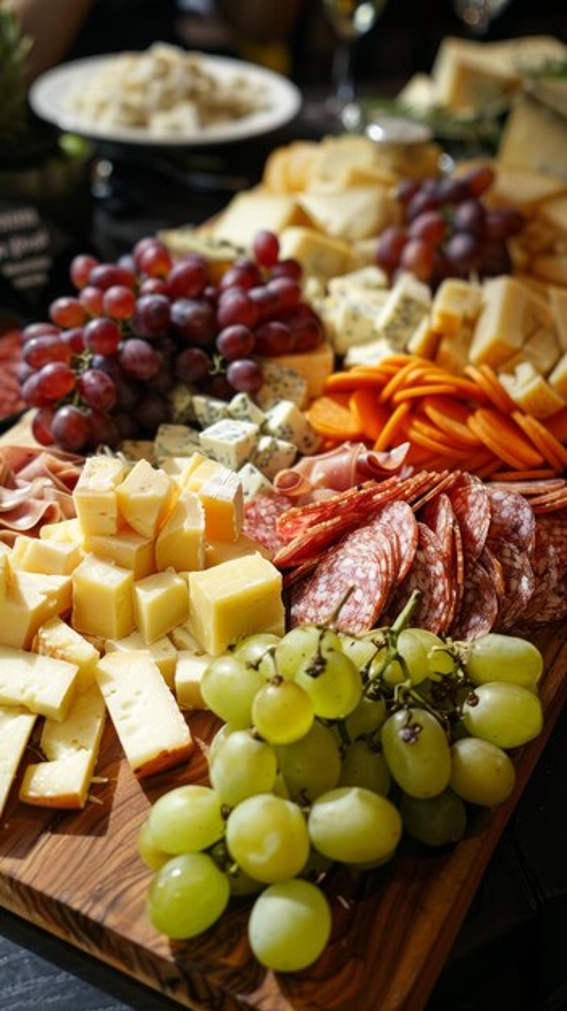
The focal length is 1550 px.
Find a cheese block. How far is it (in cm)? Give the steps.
Location: (142, 713)
Edge pixels: (115, 653), (168, 767)
Span in pixels = √((168 − 115)² + (767 − 653)²) = 126 px
Physical span ≈ 4.4 cm
Distance from the camera = focal length × physical span / span in pixels = 1550 × 4.4 / 126 = 54.1 cm
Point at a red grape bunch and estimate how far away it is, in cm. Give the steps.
Location: (157, 338)
Edge pixels: (25, 390), (299, 283)
Span in pixels = √((299 − 25)² + (390 − 283)²) = 294 px
Physical span ≈ 13.0 cm
Distance from the camera = focal length × physical span / span in pixels = 1550 × 13.0 / 294 = 68.5 cm
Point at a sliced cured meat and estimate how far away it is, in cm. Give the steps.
Location: (348, 583)
Edge pixels: (294, 625), (388, 540)
Span in pixels = √((388 − 294)² + (625 − 540)²) = 127 px
Physical span ≈ 4.7 cm
Distance from the camera = focal length × physical span / span in pixels = 1550 × 4.7 / 127 = 57.4 cm
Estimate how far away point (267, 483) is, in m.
0.637
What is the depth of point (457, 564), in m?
0.575
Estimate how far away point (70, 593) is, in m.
0.575
